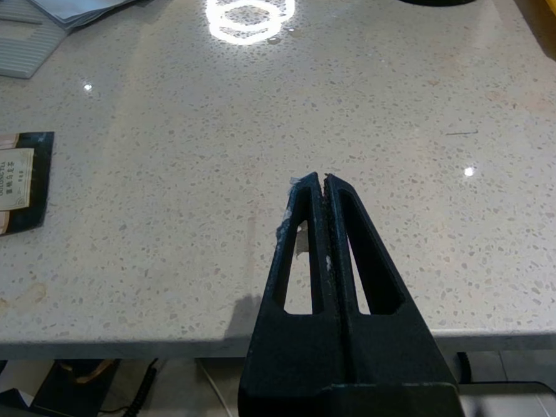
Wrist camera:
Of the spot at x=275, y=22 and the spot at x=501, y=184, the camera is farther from the spot at x=275, y=22.
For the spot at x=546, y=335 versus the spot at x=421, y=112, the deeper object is the spot at x=421, y=112.
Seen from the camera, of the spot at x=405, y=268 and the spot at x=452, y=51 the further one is the spot at x=452, y=51.
